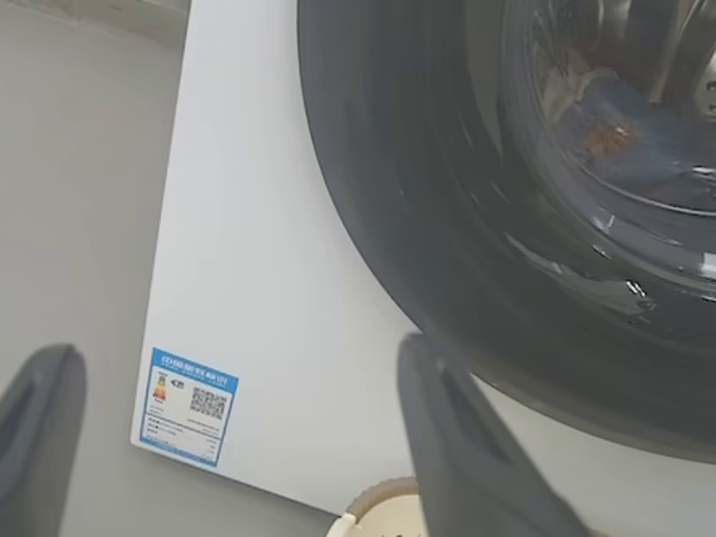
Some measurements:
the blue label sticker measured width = 6.2 cm
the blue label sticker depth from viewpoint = 55.4 cm
